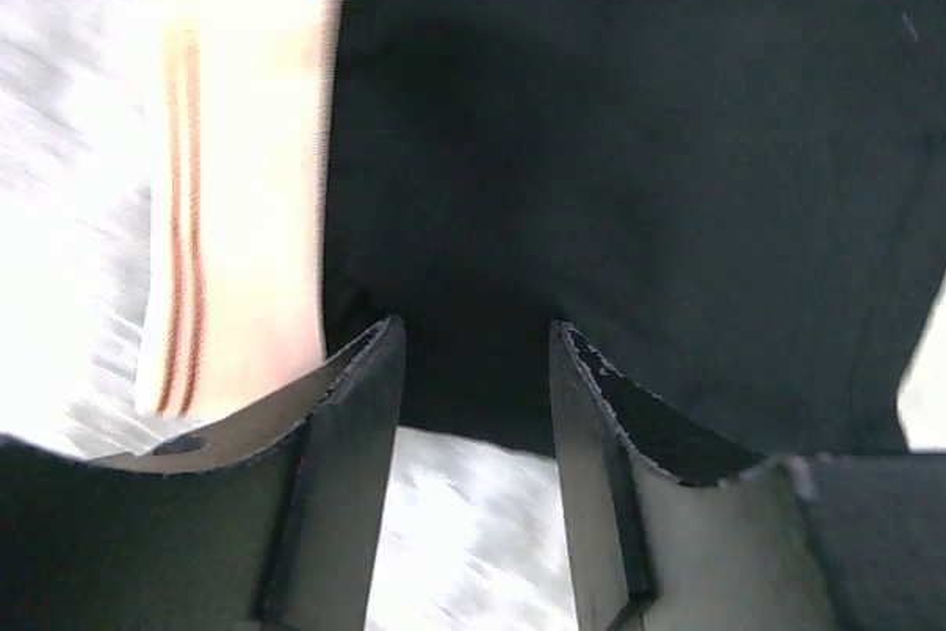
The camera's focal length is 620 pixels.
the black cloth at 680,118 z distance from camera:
155 millimeters.
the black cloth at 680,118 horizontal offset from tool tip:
51 millimeters right.
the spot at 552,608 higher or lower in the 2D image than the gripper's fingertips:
Lower.
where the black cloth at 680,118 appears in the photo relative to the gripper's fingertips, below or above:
Above.
